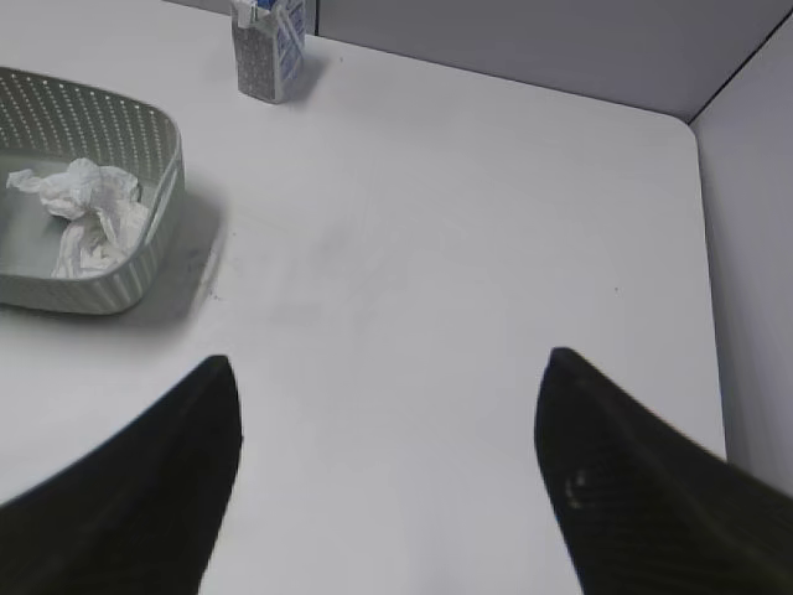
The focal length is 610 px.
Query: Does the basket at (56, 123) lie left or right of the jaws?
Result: Left.
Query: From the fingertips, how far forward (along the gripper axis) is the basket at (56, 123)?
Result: 361mm.
